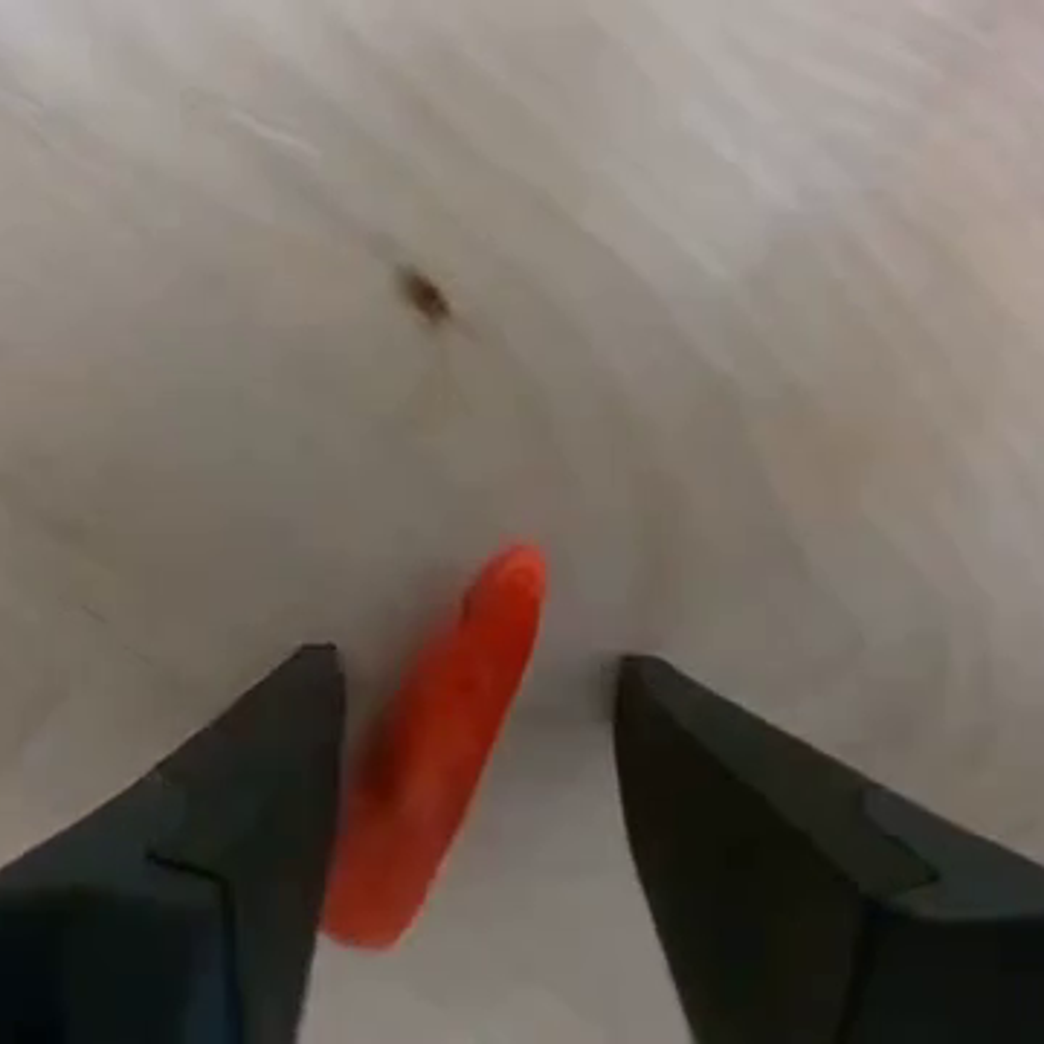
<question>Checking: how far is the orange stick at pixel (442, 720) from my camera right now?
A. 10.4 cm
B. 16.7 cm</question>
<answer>A</answer>
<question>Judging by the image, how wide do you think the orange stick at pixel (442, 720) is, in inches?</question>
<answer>0.5 in</answer>
